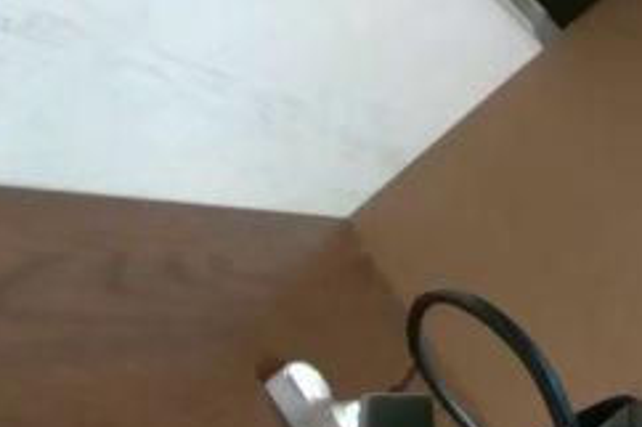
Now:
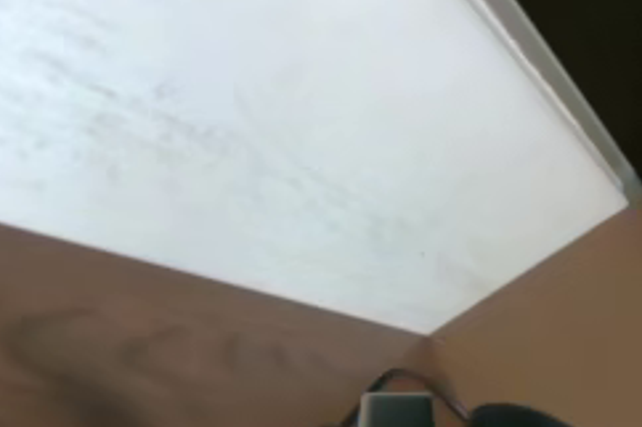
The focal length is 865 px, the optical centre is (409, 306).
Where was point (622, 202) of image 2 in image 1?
[535, 47]
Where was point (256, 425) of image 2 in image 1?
[160, 353]
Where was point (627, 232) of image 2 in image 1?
[543, 78]
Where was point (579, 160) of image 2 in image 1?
[481, 5]
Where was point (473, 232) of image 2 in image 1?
[376, 100]
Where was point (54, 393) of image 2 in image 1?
out of view
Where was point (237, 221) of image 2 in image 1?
[97, 124]
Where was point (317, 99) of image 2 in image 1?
out of view
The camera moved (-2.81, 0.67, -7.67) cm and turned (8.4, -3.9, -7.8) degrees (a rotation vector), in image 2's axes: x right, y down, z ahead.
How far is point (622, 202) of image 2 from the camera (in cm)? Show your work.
Same point in image 1: (535, 47)
Lens distortion: small
Corrected for the turn = (535, 47) rotated by (-8.4, 3.9, 7.8) degrees = (616, 200)
Parallax in x = 616 - 622 = -6 px, too small to triangulate
Depth: about 120.9 cm
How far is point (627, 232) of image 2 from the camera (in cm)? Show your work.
Same point in image 1: (543, 78)
Lens distortion: small
Corrected for the turn = (543, 78) rotated by (-8.4, 3.9, 7.8) degrees = (621, 231)
Parallax in x = 621 - 627 = -6 px, too small to triangulate
Depth: about 121.1 cm
